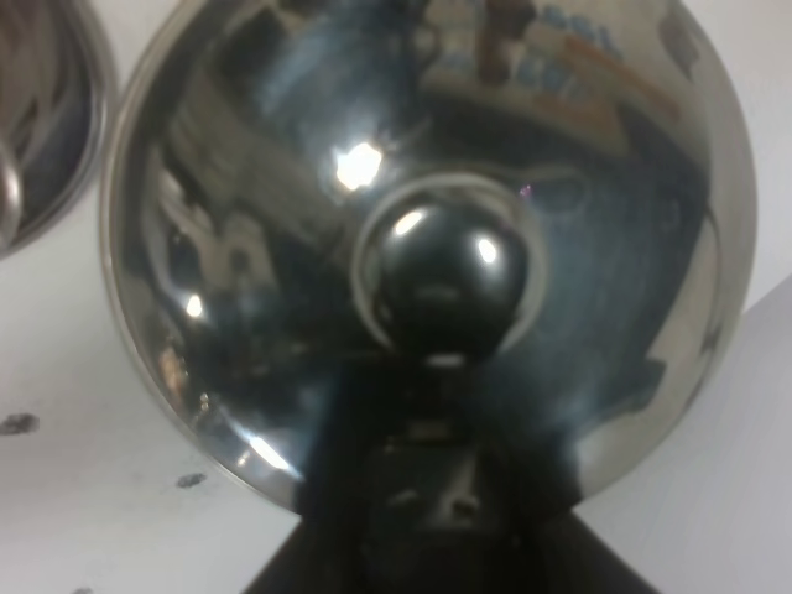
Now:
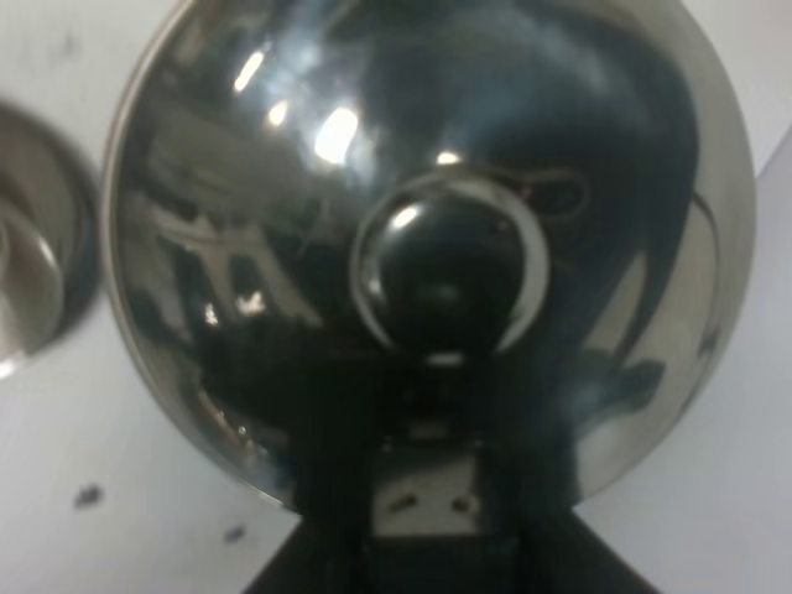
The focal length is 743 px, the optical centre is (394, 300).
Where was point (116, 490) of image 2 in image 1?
[56, 422]
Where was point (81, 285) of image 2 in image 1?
[52, 173]
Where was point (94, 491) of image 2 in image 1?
[26, 420]
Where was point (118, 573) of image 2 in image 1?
[41, 507]
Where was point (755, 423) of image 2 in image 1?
[766, 445]
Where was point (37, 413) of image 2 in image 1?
out of view
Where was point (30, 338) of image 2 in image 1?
out of view
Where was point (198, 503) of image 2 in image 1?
[154, 446]
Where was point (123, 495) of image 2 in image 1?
[63, 428]
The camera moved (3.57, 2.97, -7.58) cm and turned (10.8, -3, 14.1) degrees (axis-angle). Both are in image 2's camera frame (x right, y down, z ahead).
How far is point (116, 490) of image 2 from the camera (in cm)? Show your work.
In image 1: (56, 422)
Lens distortion: small
With the camera's turn undone = (56, 422) rotated by (-10.8, 3, -14.1) degrees = (141, 646)
Parallax in y = 646 - 490 = 156 px
Pixels from centre = 646 - 300 = 346 px
Depth = (focal length × move down - pixels from centre × move ahead) / parallax = (743 × 2.97 - 346 × (-7.58)) / 156 = (2206.71 - (-2622.68)) / 156 = 4829.39 / 156 = 31.0 cm
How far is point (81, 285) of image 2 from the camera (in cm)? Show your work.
In image 1: (52, 173)
Lens distortion: small
With the camera's turn undone = (52, 173) rotated by (-10.8, 3, -14.1) degrees = (96, 394)
Parallax in y = 394 - 285 = 109 px
Pixels from centre = 394 - 300 = 94 px
Depth = (focal length × move down - pixels from centre × move ahead) / parallax = (743 × 2.97 - 94 × (-7.58)) / 109 = (2206.71 - (-712.52)) / 109 = 2919.23 / 109 = 26.8 cm
